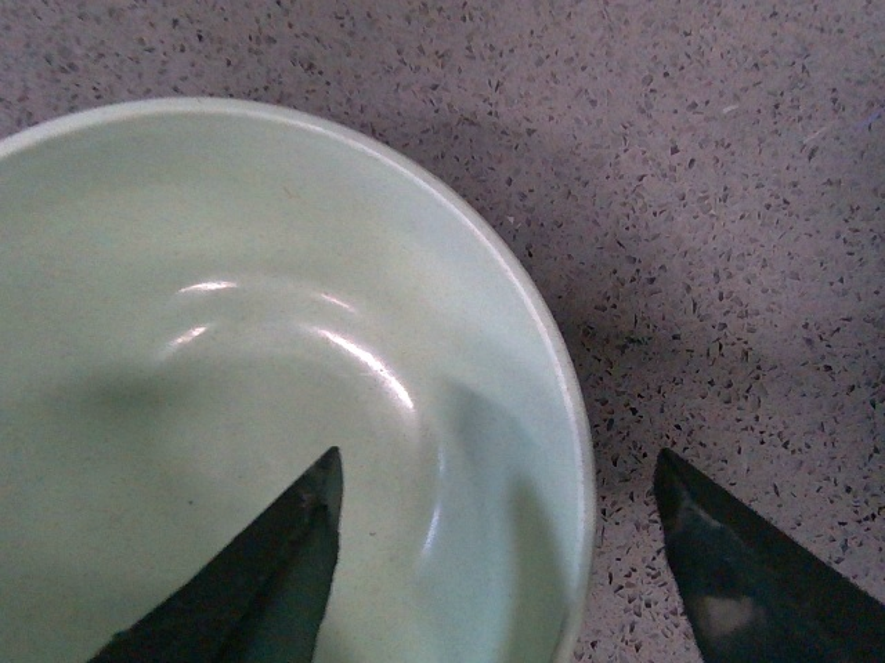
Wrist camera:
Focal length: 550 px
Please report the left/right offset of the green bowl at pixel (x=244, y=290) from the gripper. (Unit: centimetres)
left 5.6
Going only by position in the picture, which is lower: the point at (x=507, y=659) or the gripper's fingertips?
the point at (x=507, y=659)
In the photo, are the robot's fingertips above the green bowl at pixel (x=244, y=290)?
no
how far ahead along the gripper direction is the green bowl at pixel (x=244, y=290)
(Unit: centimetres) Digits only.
4.4
